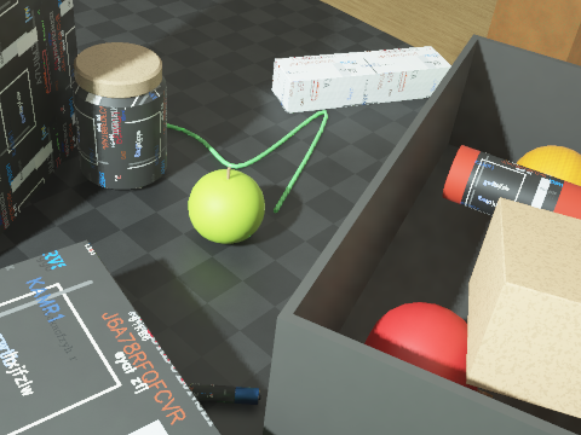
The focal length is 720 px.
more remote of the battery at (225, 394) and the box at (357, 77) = box
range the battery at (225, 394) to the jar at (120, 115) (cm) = 24
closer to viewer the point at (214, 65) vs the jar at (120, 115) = jar at (120, 115)
